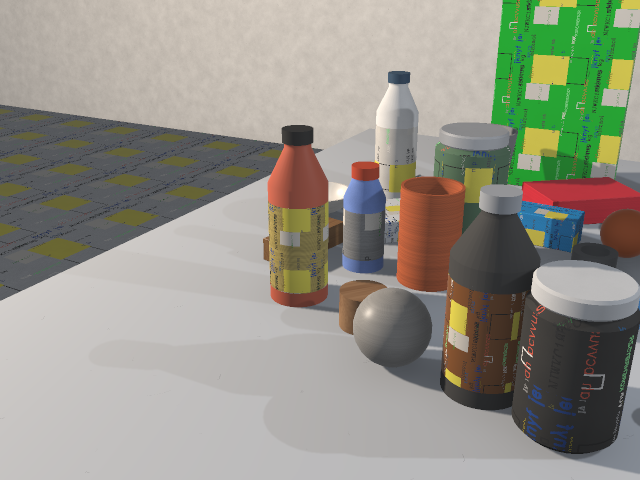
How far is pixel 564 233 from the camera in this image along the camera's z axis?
0.824m

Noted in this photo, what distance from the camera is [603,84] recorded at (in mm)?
968

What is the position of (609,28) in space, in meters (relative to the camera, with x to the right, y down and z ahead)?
(0.388, -0.284, 0.942)

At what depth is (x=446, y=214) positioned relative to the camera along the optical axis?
27.56 inches

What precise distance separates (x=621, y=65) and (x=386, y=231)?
41.1 centimetres

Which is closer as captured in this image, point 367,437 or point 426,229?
point 367,437

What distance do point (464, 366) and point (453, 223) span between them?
20.9 centimetres

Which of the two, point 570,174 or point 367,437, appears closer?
point 367,437

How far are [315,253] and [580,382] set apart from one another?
29.1 cm

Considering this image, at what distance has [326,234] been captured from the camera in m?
0.689

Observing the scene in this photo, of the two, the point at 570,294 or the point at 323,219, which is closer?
the point at 570,294

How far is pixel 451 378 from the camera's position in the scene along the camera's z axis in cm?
54.8

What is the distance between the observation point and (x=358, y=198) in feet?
2.441

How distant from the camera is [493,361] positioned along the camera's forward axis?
0.524 metres

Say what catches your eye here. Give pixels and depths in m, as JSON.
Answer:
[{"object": "bottle", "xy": [396, 135], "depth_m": 0.959}, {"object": "mug", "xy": [428, 231], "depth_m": 0.706}]

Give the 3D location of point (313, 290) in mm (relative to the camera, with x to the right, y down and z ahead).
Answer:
(-6, 50, 695)

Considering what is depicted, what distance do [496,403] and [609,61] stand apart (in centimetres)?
61.3

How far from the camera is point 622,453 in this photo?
19.45 inches
